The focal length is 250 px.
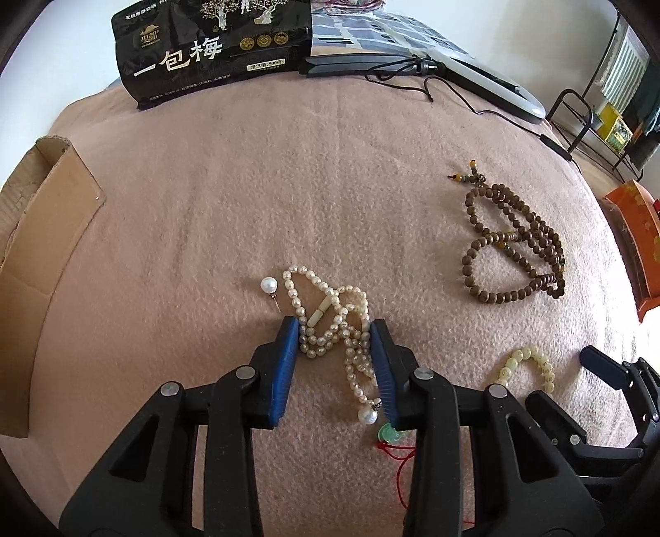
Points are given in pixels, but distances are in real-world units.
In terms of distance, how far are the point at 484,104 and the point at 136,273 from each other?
44.0cm

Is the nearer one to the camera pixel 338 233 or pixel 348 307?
pixel 348 307

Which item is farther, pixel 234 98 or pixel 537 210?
pixel 234 98

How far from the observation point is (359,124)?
0.647 feet

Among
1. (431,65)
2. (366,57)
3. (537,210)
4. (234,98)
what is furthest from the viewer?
(431,65)

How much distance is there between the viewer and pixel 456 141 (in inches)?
8.02

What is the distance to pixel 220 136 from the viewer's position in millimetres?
181

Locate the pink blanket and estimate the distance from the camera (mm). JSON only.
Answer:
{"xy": [330, 186], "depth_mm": 160}

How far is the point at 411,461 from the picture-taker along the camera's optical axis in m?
0.090

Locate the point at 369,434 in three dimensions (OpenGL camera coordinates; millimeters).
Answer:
(18, -80, -97)

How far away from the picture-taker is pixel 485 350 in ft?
0.385

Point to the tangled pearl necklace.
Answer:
(330, 318)

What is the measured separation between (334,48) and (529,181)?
1.095 ft

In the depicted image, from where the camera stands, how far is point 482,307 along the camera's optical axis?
12.9cm

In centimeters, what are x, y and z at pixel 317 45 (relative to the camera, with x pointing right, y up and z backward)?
(-2.5, 40.4, -35.1)

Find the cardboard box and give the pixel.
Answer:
(37, 231)

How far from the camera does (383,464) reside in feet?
0.294

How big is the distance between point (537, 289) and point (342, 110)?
22.3cm

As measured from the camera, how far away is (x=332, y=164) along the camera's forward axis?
170 mm

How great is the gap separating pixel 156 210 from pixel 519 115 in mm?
477
